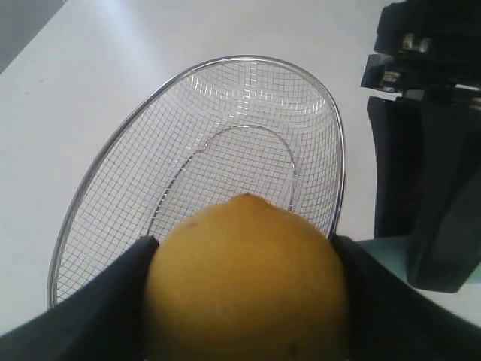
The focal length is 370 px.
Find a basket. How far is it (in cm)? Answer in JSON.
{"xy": [248, 58], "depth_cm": 36.5}
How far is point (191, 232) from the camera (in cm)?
9.1
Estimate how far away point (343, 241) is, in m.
0.109
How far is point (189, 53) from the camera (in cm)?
48.2
